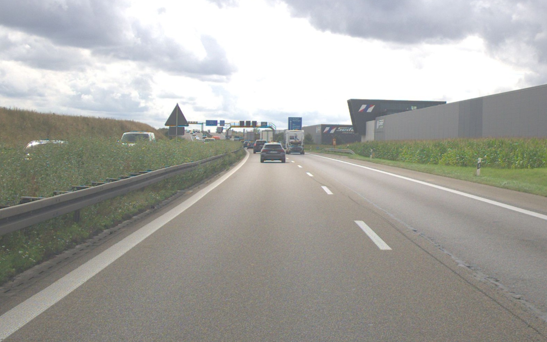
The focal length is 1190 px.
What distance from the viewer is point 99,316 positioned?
34.0 feet

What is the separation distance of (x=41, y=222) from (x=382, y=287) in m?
4.55

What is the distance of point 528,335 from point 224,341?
7.92 ft

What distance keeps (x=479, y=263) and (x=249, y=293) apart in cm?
405

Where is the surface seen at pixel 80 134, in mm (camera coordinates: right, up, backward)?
(-4715, 880, -29225)

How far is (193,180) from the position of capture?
37.0 metres

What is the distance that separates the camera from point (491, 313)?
10665 mm

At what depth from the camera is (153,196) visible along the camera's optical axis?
90.7 ft

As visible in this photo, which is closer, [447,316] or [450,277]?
[447,316]

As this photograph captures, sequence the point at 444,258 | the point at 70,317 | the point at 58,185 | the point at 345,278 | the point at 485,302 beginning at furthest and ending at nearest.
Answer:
the point at 58,185 → the point at 444,258 → the point at 345,278 → the point at 485,302 → the point at 70,317

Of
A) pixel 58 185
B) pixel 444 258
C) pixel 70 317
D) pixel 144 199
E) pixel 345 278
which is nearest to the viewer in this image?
pixel 70 317

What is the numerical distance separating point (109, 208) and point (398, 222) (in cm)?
574

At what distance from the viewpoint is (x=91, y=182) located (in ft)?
68.3

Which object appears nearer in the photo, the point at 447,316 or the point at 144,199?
the point at 447,316

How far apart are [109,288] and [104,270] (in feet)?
5.60

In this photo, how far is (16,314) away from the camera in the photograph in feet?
34.4

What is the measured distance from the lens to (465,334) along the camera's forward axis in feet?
31.3

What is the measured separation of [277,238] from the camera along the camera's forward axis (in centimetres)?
1880

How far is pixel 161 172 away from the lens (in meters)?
30.3

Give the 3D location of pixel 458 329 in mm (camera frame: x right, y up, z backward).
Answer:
(1520, -1287, -9760)

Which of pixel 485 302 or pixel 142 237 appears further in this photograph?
pixel 142 237

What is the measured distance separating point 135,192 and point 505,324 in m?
14.5

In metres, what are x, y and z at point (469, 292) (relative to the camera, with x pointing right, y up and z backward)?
(1.98, -1.22, -12.07)
